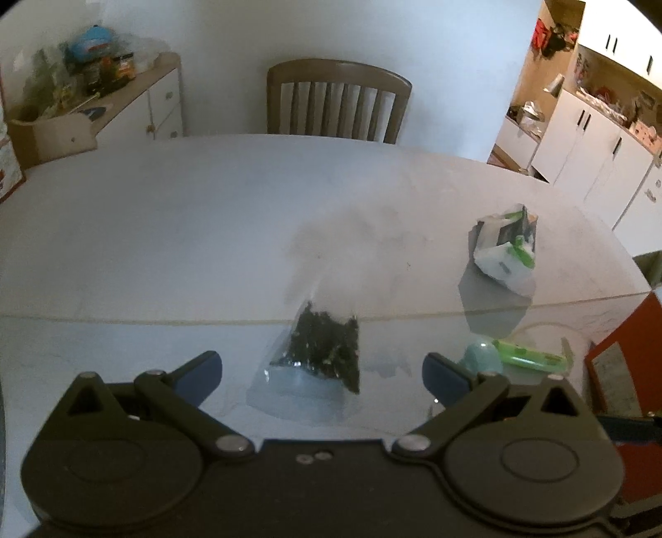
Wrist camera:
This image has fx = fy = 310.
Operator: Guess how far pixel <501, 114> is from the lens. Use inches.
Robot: 38.1
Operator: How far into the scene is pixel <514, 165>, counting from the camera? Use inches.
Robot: 85.4
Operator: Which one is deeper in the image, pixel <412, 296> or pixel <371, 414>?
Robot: pixel <412, 296>
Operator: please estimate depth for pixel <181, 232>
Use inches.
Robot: 10.1
